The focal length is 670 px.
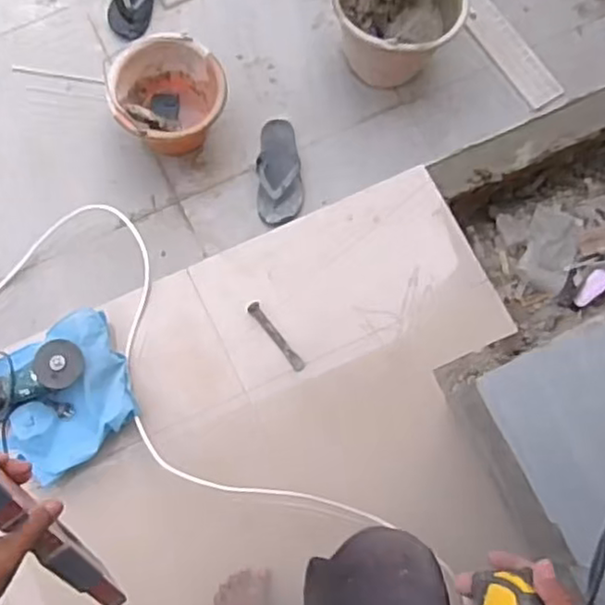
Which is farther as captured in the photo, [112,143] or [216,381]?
[112,143]

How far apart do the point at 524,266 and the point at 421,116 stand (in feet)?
1.43

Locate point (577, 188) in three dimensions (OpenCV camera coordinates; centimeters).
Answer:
(63.3, -25.5, 166.9)

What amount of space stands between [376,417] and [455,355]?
206 millimetres

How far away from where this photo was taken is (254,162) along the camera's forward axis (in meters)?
1.61

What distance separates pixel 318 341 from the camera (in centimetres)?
137.7

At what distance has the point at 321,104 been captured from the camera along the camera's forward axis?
5.452 ft

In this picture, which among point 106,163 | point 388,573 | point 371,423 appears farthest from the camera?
point 106,163

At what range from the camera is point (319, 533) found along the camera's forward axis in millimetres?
1254

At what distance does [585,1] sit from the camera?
176.8 centimetres

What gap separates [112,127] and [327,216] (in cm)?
54.8

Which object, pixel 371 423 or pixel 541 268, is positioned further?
pixel 541 268

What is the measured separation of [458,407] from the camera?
137.9 centimetres

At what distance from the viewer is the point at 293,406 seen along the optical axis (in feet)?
4.44

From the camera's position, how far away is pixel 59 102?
5.229 feet

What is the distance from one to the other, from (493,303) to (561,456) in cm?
44.8

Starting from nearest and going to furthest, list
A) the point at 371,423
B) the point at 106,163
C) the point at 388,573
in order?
the point at 388,573 → the point at 371,423 → the point at 106,163

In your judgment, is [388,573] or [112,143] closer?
[388,573]

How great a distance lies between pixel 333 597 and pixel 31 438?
775 millimetres

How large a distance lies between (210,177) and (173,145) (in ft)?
0.36

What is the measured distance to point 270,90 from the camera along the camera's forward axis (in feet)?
5.41

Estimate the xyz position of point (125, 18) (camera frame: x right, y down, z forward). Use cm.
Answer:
(-43.3, -67.3, 165.9)

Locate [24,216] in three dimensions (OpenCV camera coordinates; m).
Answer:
(-0.640, -0.193, 1.505)
